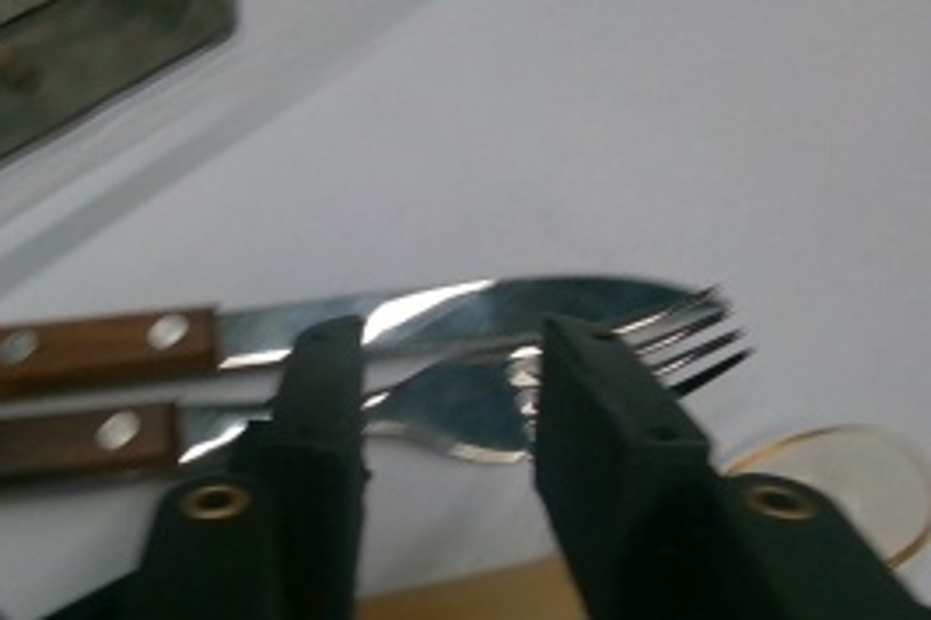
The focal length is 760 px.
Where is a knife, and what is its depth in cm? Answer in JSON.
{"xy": [78, 341], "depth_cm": 14.5}
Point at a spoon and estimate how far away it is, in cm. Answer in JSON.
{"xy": [852, 471], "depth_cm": 15.0}
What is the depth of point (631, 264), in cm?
17.5
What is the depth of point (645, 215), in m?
0.184
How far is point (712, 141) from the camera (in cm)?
19.9
